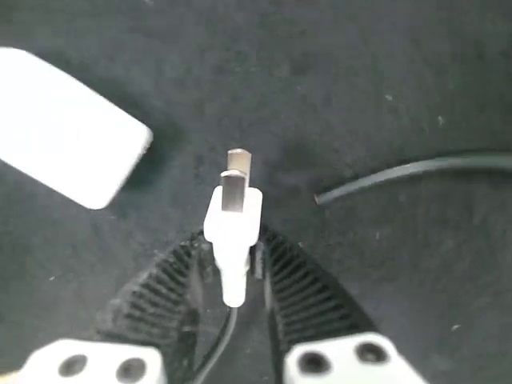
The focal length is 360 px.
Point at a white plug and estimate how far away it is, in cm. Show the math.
Position in the image: (234, 215)
Endpoints: (205, 221), (258, 233)
Apparent size = sqrt((258 - 205)^2 + (233 - 221)^2) = 54 px
Actual size ≈ 1.8 cm
Distance from the camera = focal length * actual size / apparent size = 360 * 1.8 / 54 = 12.0 cm
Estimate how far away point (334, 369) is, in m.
0.072
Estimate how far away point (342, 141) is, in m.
0.130
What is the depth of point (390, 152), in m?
0.132
